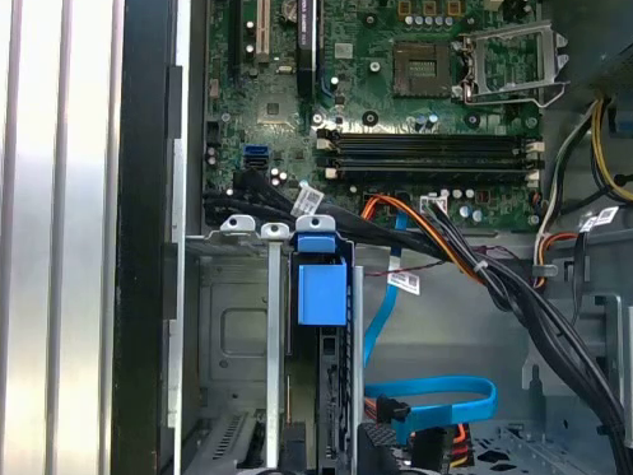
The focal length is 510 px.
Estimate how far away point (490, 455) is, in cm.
32.9
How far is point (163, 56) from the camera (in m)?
0.211
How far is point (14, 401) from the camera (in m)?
0.376
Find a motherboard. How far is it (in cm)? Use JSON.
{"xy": [339, 66], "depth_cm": 37.5}
